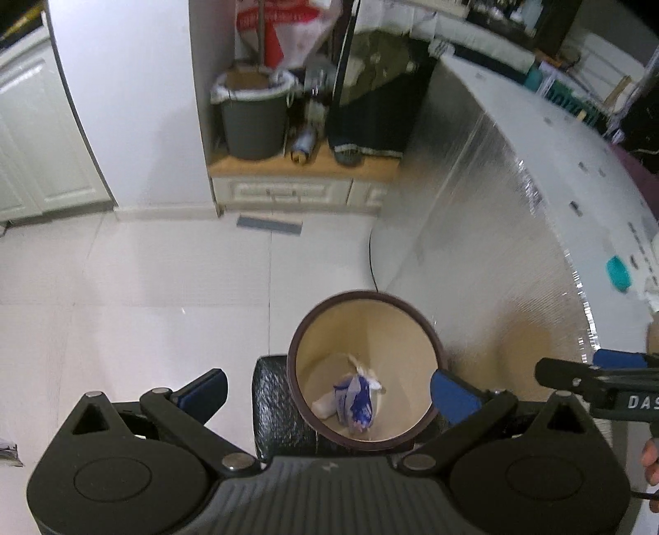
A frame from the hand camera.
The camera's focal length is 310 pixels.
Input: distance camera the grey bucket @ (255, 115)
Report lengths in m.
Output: about 0.750 metres
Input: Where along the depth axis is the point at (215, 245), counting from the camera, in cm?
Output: about 103.4 centimetres
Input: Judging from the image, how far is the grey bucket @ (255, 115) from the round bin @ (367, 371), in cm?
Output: about 74.9 centimetres
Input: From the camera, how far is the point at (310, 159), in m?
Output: about 0.944 metres
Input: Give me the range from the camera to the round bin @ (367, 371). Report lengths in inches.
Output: about 24.6 inches
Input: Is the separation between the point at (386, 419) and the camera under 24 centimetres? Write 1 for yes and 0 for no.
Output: 0
